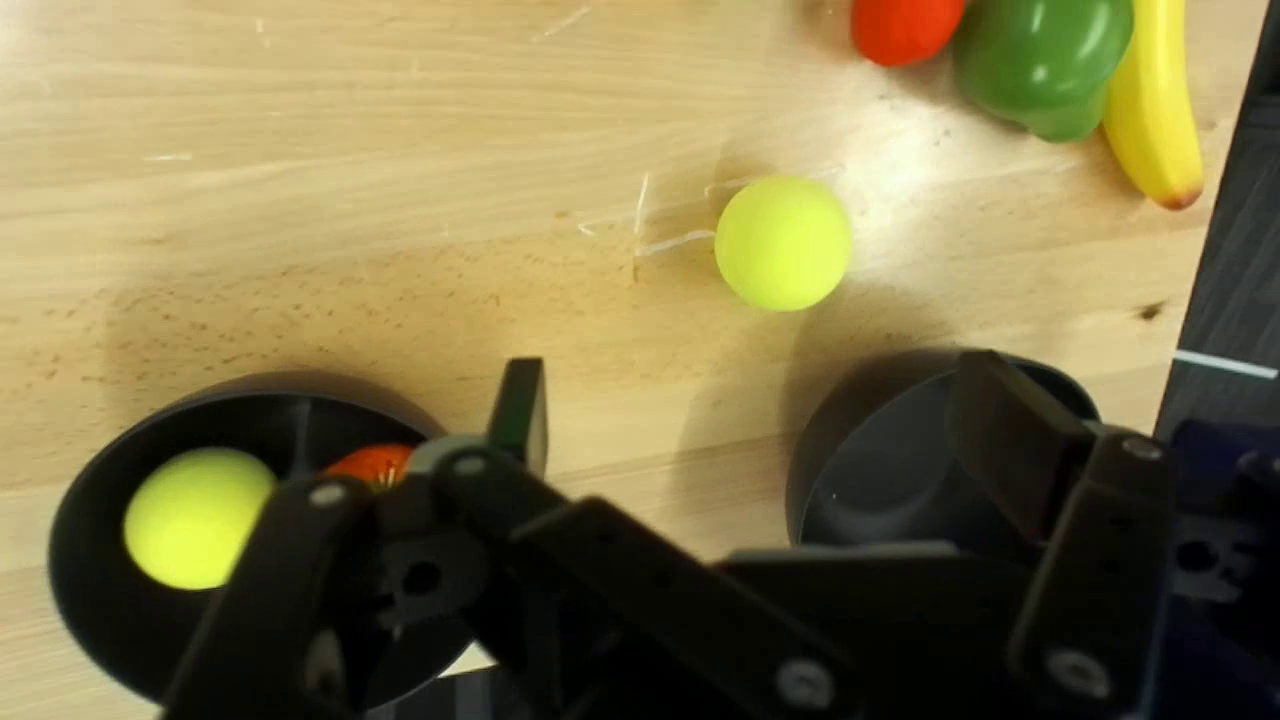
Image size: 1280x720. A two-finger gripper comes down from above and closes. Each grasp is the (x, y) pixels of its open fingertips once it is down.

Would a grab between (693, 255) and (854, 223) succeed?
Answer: Yes

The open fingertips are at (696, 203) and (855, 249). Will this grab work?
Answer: Yes

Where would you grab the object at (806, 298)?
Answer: [[726, 312], [826, 162]]

